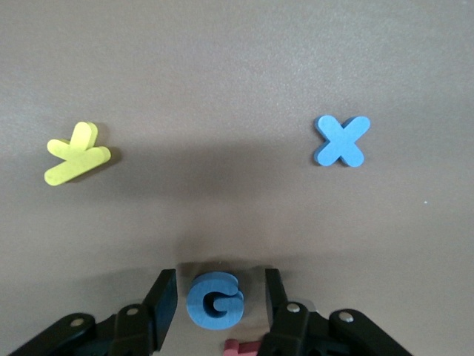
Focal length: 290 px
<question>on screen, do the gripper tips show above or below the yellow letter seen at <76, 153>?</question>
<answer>below</answer>
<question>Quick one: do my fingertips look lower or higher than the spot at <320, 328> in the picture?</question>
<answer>higher</answer>
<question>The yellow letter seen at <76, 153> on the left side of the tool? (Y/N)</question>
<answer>Y</answer>
